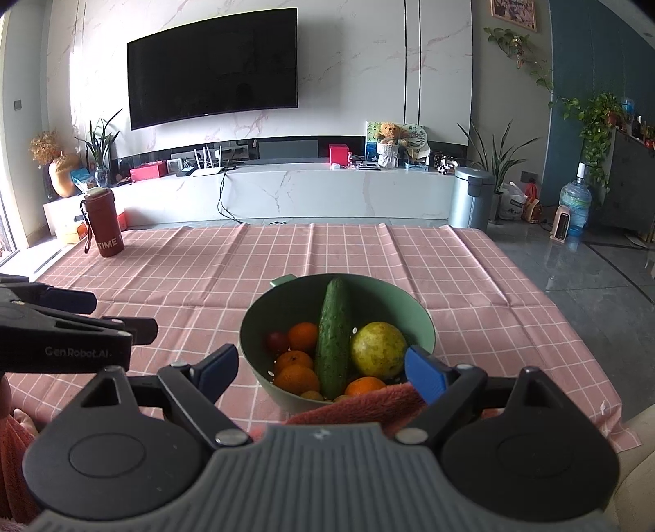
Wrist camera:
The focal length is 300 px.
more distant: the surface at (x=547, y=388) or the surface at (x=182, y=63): the surface at (x=182, y=63)
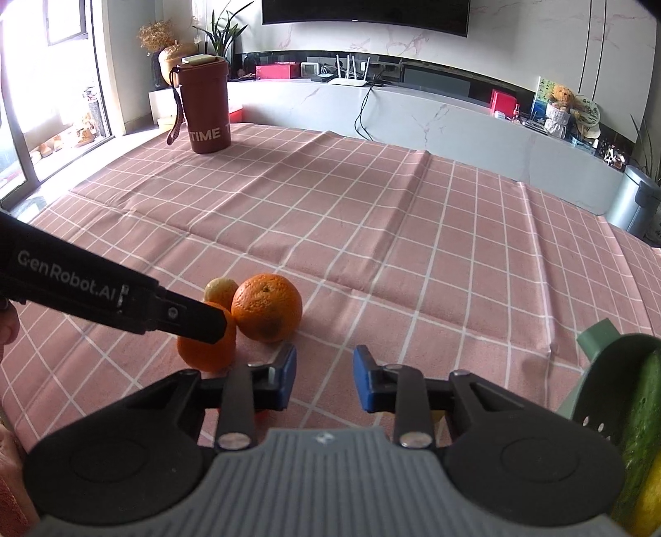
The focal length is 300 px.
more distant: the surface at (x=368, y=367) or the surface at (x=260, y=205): the surface at (x=260, y=205)
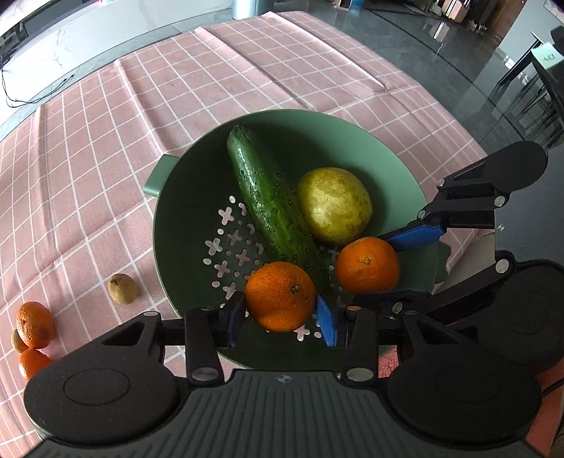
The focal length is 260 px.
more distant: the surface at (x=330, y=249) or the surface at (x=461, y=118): the surface at (x=461, y=118)
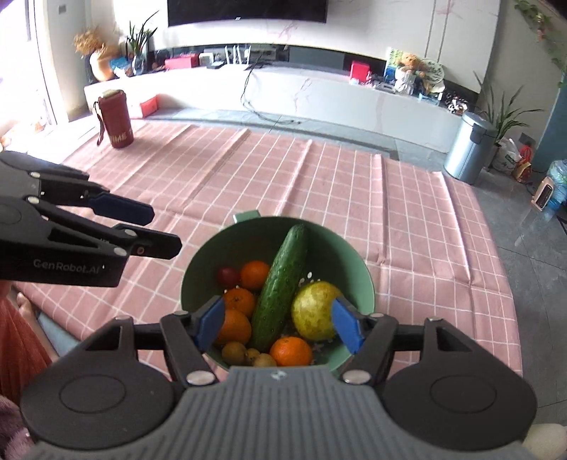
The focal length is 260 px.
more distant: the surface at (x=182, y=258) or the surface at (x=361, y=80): the surface at (x=361, y=80)
